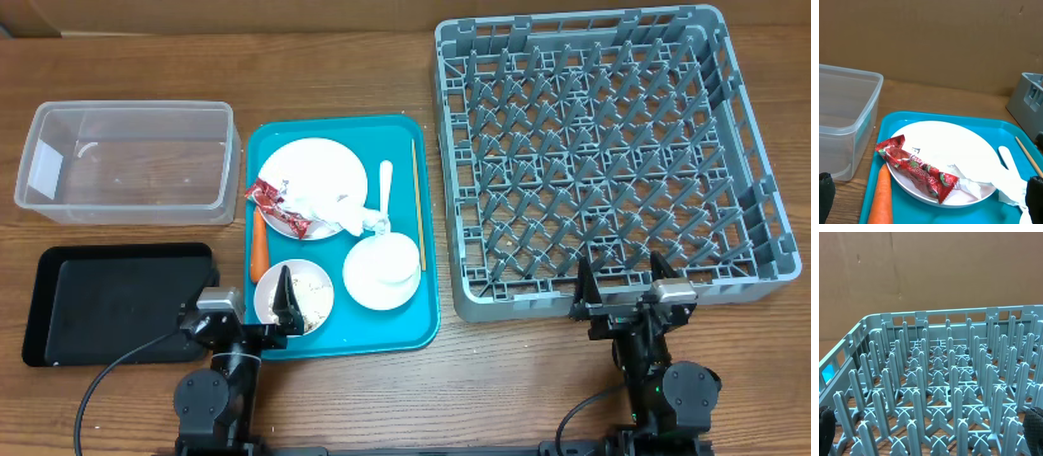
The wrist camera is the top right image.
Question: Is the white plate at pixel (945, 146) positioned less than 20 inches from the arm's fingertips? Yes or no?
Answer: Yes.

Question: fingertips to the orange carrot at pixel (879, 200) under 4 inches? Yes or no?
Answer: No.

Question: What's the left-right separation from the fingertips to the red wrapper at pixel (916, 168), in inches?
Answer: Left 0.7 inches.

